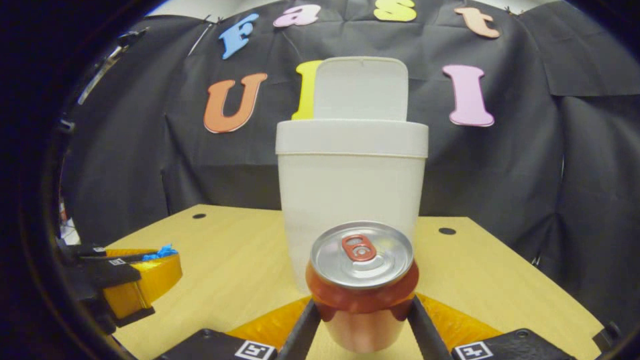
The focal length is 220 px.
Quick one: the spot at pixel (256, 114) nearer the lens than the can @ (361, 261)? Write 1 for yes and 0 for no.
0
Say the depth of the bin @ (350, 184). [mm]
258 mm
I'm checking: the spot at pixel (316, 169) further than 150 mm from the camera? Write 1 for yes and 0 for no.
1
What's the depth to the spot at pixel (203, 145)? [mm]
867 mm
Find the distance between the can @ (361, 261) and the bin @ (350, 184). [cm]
16.6 cm
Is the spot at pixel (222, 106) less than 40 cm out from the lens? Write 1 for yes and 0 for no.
0
